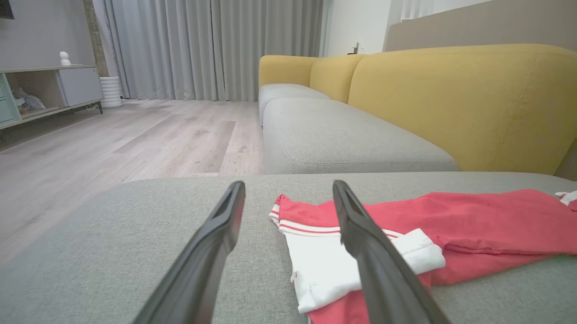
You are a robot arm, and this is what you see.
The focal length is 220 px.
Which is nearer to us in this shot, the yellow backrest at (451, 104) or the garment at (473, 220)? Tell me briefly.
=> Should be the garment.
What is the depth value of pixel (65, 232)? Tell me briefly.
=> Somewhere near 266 mm.
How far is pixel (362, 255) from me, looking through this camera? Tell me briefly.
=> Its depth is about 80 mm.
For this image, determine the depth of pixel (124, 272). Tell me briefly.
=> That's 208 mm.
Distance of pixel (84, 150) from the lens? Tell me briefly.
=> The camera is 1412 mm from pixel (84, 150).
